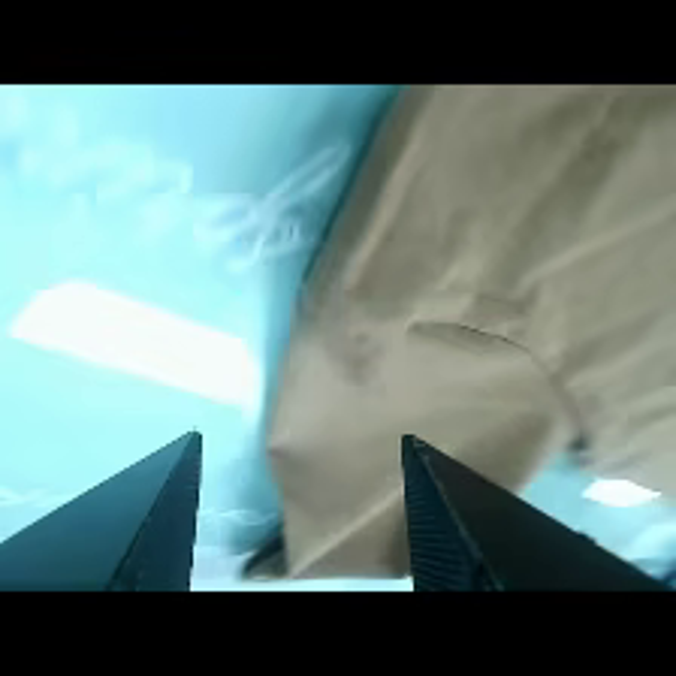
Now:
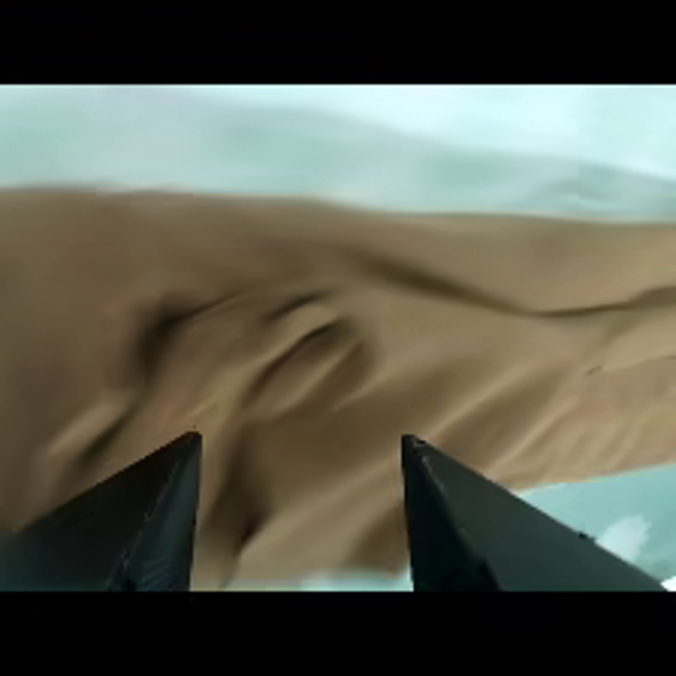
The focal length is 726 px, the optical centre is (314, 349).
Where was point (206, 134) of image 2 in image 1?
out of view
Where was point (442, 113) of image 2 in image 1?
out of view
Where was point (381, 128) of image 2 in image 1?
out of view
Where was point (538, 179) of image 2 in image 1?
out of view
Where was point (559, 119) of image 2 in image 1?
out of view
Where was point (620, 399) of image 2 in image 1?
out of view
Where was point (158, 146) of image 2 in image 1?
out of view
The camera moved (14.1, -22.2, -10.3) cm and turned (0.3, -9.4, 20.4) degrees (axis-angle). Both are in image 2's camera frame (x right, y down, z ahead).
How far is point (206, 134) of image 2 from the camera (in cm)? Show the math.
Same point in image 1: out of view, so can't triangulate
Estimated depth ≈ 21.5 cm
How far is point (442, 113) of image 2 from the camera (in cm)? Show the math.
Same point in image 1: out of view, so can't triangulate
Estimated depth ≈ 26.0 cm
